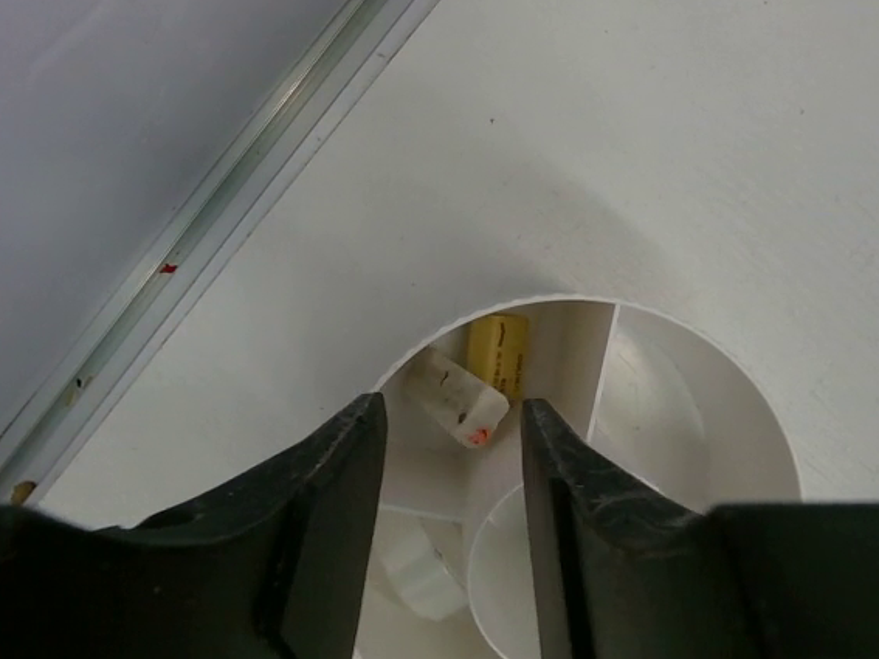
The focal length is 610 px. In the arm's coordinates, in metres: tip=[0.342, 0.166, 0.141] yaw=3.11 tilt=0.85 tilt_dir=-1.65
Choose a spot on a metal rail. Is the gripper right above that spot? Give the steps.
Metal rail: pixel (224, 214)
Where the gripper would land: (448, 383)
Gap right in the picture ≈ -0.103 m
Gap up in the picture ≈ 0.071 m
Picture right, in the arm's axes = (cos(yaw), sin(yaw)) = (cos(3.11), sin(3.11)) = (-1.000, 0.032)
Picture up, in the arm's axes = (-sin(yaw), cos(yaw)) = (-0.032, -1.000)
Move = gap right × picture right + gap up × picture up = -0.103 × (-1.000, 0.032) + 0.071 × (-0.032, -1.000) = (0.101, -0.074) m
Goal = tip + move = (0.342, 0.166) + (0.101, -0.074) = (0.443, 0.092) m
Length of the move = √(0.101² + (-0.074)²) = 0.125 m
Lined up (within 0.02 m)? 0.125 ≥ 0.02, so no
